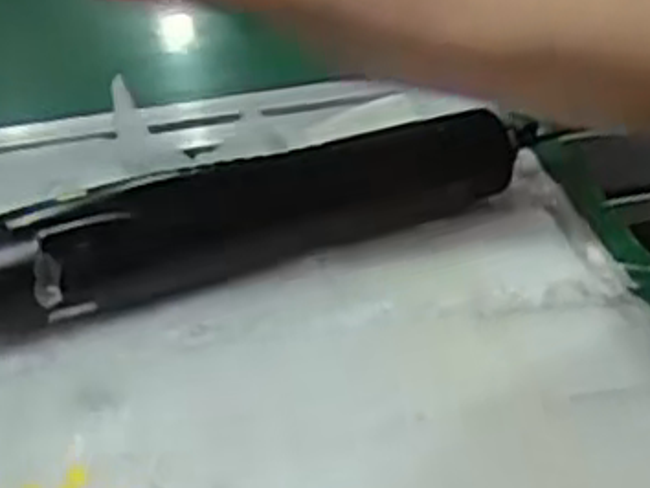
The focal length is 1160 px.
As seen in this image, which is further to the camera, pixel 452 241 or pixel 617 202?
pixel 617 202

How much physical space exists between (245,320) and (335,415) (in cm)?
5.4

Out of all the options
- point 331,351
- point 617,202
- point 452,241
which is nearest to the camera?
point 331,351

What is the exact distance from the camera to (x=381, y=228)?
41.4 centimetres

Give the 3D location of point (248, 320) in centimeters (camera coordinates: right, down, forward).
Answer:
(-2.5, 2.5, 38.2)

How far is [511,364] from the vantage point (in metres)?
0.37

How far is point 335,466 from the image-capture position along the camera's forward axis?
0.33m

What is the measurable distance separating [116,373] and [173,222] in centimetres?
5.6

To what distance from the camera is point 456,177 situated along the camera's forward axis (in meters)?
0.41

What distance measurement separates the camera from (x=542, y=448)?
335 millimetres

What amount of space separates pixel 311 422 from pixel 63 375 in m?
0.08

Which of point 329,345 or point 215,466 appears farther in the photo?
point 329,345

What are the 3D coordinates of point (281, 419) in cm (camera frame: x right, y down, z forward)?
(-1.3, 5.3, 34.5)

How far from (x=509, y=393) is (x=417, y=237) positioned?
85 millimetres

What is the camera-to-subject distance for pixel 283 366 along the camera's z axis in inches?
14.29

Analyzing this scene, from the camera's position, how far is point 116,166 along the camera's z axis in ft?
1.53

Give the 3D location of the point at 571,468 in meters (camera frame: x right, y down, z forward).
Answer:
(0.071, 0.064, 0.329)

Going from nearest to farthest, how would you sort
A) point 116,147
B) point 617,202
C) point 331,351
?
point 331,351
point 116,147
point 617,202

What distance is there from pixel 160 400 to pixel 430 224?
0.418 feet

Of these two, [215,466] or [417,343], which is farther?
[417,343]

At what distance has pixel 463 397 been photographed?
350 mm

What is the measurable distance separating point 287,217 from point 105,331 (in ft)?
0.24

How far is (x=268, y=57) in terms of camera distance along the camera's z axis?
50.3 centimetres
